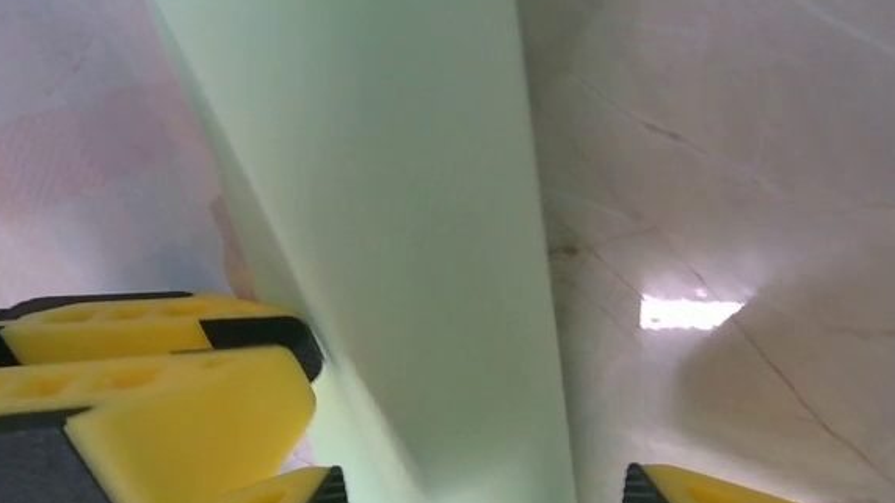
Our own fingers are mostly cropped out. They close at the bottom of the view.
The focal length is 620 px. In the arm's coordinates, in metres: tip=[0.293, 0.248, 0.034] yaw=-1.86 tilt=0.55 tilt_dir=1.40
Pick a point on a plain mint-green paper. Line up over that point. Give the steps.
Plain mint-green paper: at (336, 18)
Going straight down, the gripper lands at: (540, 418)
Offset right in the picture ≈ -0.036 m
Offset up in the picture ≈ 0.063 m
Picture right, in the arm's axes = (cos(yaw), sin(yaw)) = (cos(-1.86), sin(-1.86)) = (-0.285, -0.958)
Picture up, in the arm's axes = (-sin(yaw), cos(yaw)) = (0.958, -0.285)
Move = offset right · picture right + offset up · picture up = -0.036 · (-0.285, -0.958) + 0.063 · (0.958, -0.285) = (0.071, 0.017) m
Target = tip + move = (0.293, 0.248) + (0.071, 0.017) = (0.364, 0.265) m
Length of the move = √(0.071² + 0.017²) = 0.073 m
Already lined up (within 0.02 m)? 0.073 ≥ 0.02, so no
